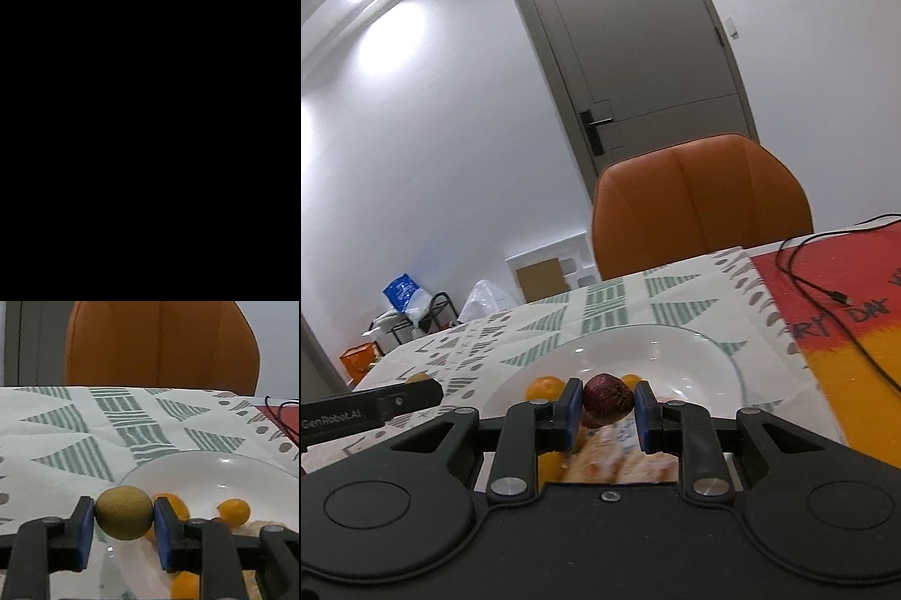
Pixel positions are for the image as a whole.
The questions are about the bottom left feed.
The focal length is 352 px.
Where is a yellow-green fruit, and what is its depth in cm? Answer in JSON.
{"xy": [124, 519], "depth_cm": 13.9}
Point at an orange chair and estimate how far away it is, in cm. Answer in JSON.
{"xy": [161, 330], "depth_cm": 77.5}
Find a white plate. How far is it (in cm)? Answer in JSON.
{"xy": [280, 480], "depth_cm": 30.6}
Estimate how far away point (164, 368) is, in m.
0.802
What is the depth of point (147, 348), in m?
0.762
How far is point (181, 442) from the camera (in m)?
0.400
